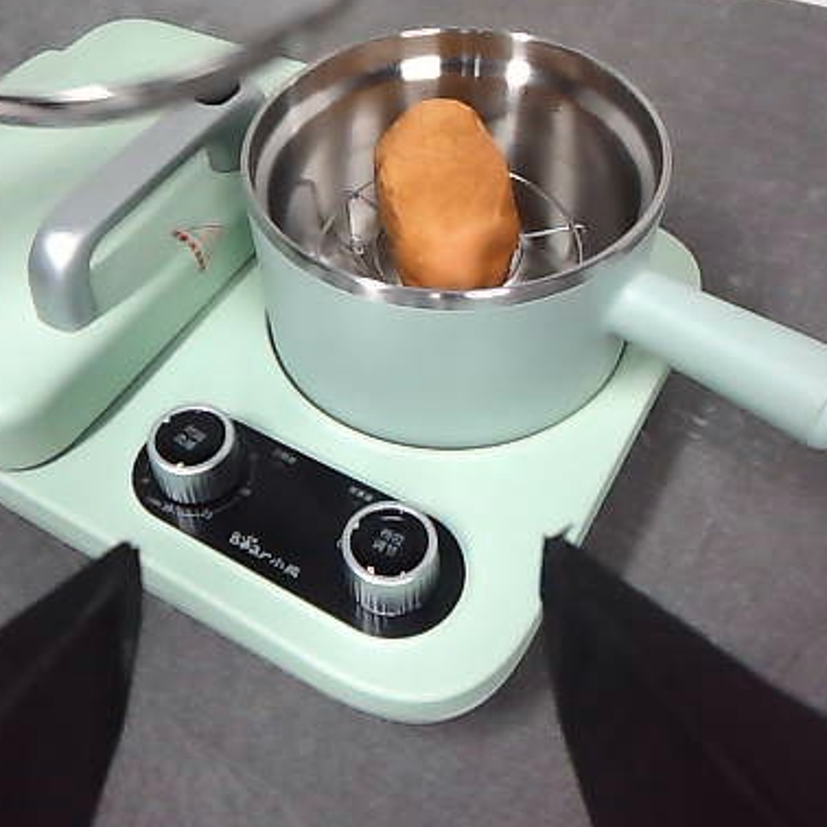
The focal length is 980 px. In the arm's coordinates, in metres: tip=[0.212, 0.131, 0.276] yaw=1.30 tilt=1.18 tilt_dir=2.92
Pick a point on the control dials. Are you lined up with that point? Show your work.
Control dials: pixel (388, 561)
Where the gripper would land, going straight down: below the image
Offset right in the image ≈ -0.003 m
Offset up in the image ≈ 0.118 m
Image right, in the arm's axes = (cos(yaw), sin(yaw)) = (cos(1.30), sin(1.30)) = (0.267, 0.964)
Image up, in the arm's axes = (-sin(yaw), cos(yaw)) = (-0.964, 0.267)
Move = offset right * image right + offset up * image up = -0.003 * (0.267, 0.964) + 0.118 * (-0.964, 0.267) = (-0.115, 0.029) m
New position = tip + move = (0.212, 0.131) + (-0.115, 0.029) = (0.097, 0.160) m
Distance to move = sqrt((-0.115)^2 + 0.029^2) = 0.119 m
Lined up (within 0.02 m)? 0.119 >= 0.02, so no
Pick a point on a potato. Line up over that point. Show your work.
Potato: pixel (447, 193)
Where the gripper would land, going straight down: below the image
Offset right in the image ≈ 0.027 m
Offset up in the image ≈ 0.223 m
Image right, in the arm's axes = (cos(yaw), sin(yaw)) = (cos(1.30), sin(1.30)) = (0.267, 0.964)
Image up, in the arm's axes = (-sin(yaw), cos(yaw)) = (-0.964, 0.267)
Move = offset right * image right + offset up * image up = 0.027 * (0.267, 0.964) + 0.223 * (-0.964, 0.267) = (-0.208, 0.086) m
New position = tip + move = (0.212, 0.131) + (-0.208, 0.086) = (0.004, 0.217) m
Distance to move = sqrt((-0.208)^2 + 0.086^2) = 0.225 m
Lined up already (within 0.02 m)? 0.225 >= 0.02, so no
